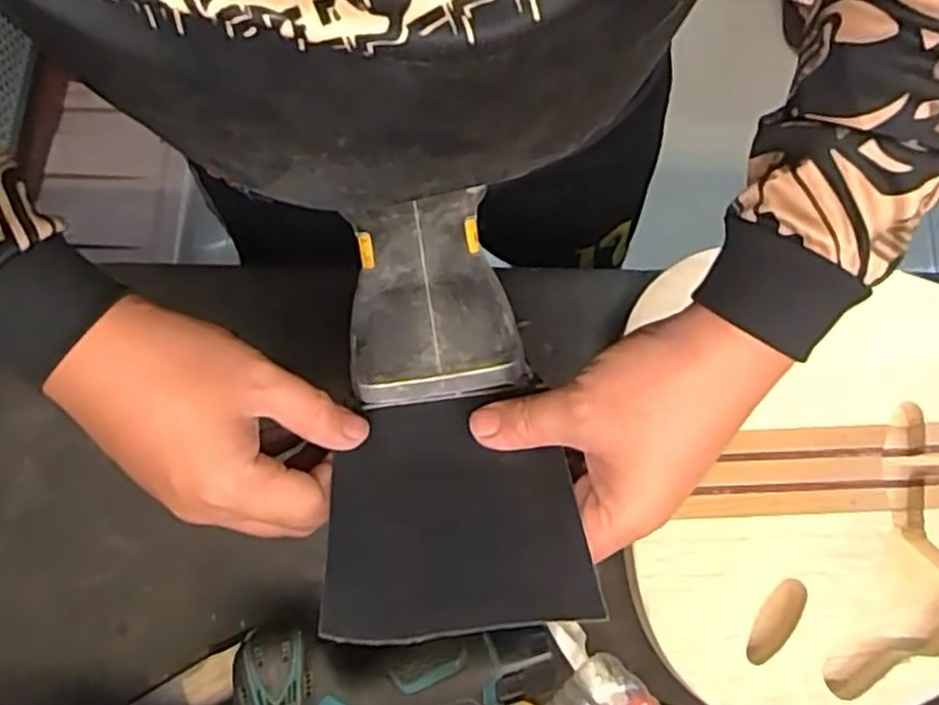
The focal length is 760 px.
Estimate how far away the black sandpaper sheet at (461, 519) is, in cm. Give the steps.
Edges: (320, 604), (604, 604)
Physical size: about 13.2 cm
Size in the image = 604 - 320 = 284 px
Depth = focal length * physical size / size in the image = 760 * 13.2 / 284 = 35.3 cm
